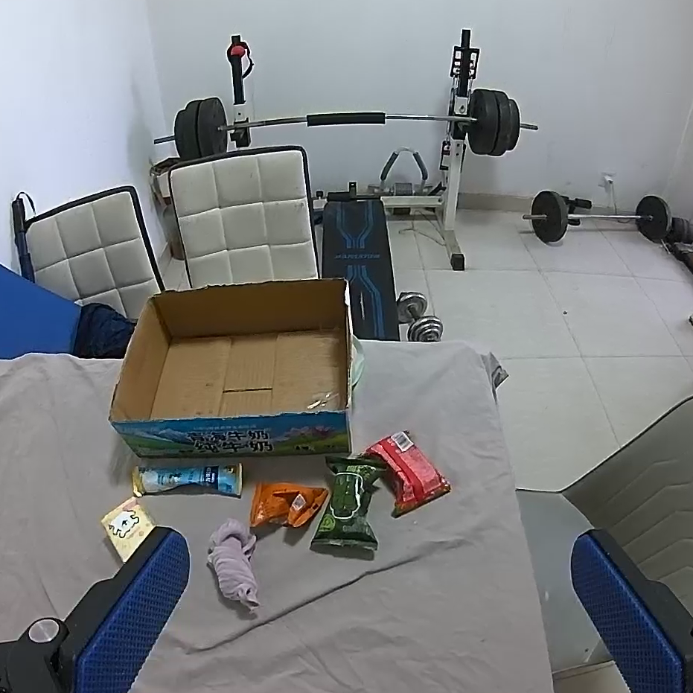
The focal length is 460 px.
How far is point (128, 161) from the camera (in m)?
1.605
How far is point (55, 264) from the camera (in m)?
1.056
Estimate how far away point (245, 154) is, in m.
1.094
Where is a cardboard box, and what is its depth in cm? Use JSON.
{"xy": [232, 369], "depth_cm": 74.4}
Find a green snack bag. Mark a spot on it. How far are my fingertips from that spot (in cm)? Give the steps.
Where the fingertips would meet: at (386, 522), depth: about 12.9 cm
Green snack bag: at (344, 524), depth: about 56.6 cm
Ahead = object depth - fingertip depth = 56.6 - 12.9 = 43.7 cm
Right of the fingertips: about -5.0 cm
Down from the fingertips: about 12.6 cm
Distance = sqrt(ahead^2 + right^2 + down^2) = sqrt(43.7^2 + (-5.0)^2 + 12.6^2) = 45.8 cm
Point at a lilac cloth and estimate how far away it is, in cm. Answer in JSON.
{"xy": [232, 540], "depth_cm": 54.6}
